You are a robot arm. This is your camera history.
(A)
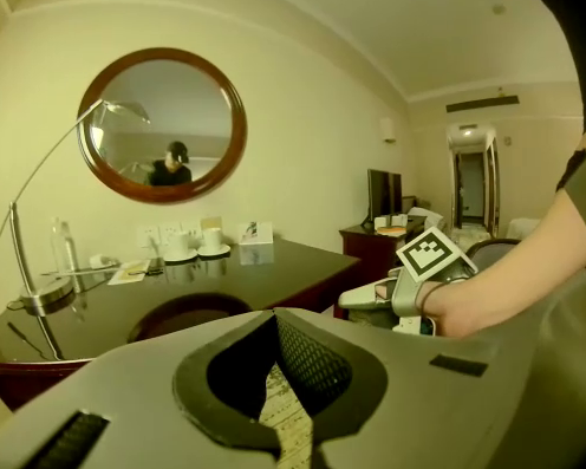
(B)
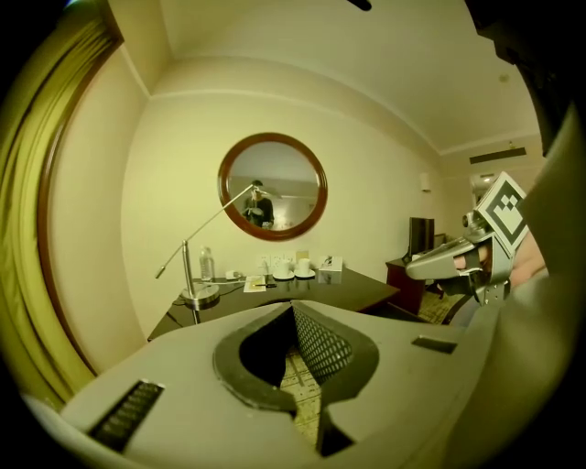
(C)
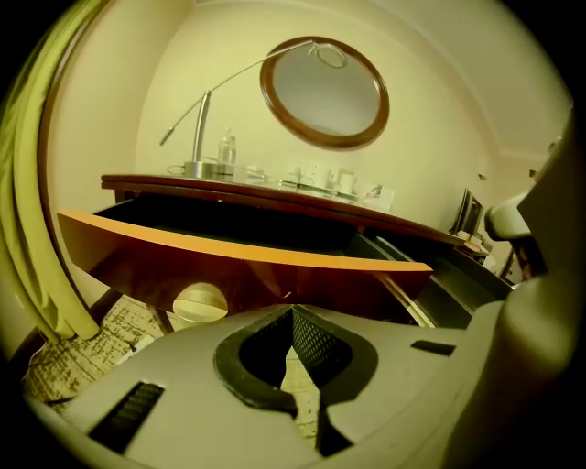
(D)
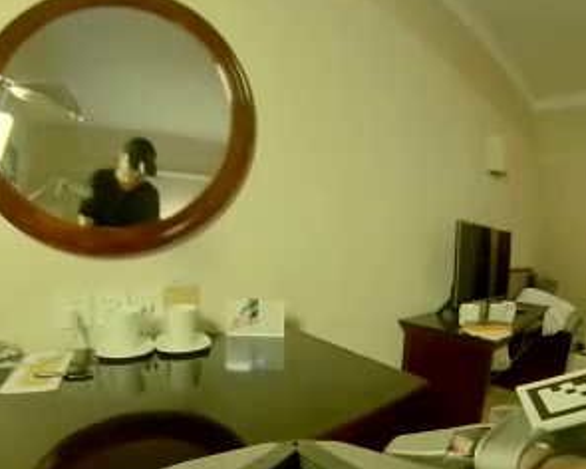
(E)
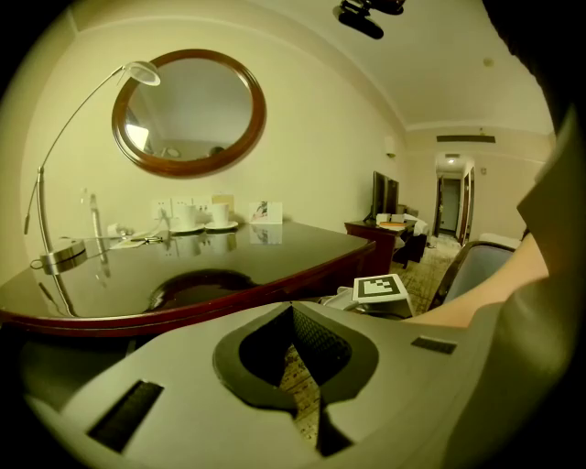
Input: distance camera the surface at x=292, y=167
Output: 811 mm
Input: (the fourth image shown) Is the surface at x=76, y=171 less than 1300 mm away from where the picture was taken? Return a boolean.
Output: true
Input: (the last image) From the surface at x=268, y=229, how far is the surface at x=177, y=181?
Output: 473 mm
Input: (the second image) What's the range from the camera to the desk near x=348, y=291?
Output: 660 mm
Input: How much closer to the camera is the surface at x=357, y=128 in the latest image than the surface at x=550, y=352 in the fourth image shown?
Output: 584 mm
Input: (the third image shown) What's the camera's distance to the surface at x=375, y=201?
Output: 721 mm
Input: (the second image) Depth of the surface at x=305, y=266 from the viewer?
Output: 900 mm
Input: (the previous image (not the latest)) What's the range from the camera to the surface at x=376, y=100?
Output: 1293 mm
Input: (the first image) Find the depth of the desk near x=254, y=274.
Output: 534 mm
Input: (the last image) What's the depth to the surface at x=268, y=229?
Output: 558 mm
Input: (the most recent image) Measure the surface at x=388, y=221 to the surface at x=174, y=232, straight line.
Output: 1400 mm
